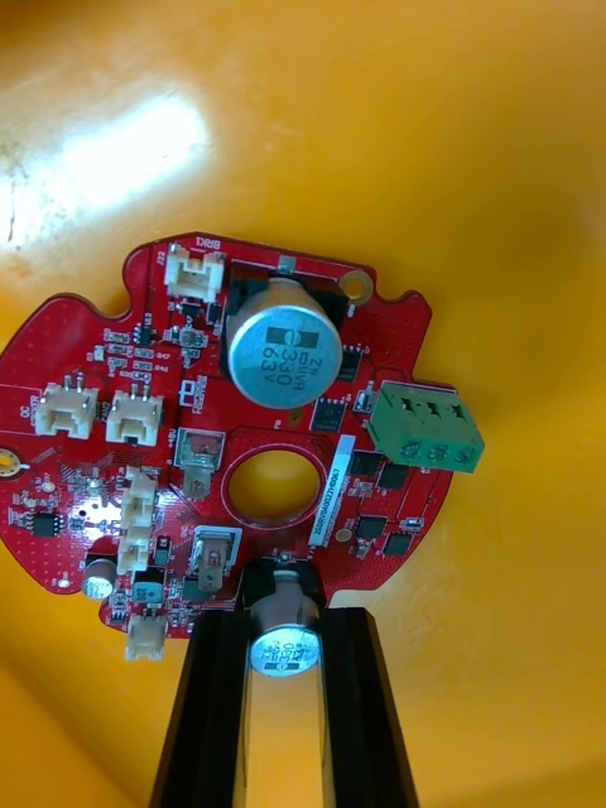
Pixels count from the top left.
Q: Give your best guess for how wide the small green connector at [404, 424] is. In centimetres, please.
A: 1.9 cm
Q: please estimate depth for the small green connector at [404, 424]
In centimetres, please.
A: 8.6 cm
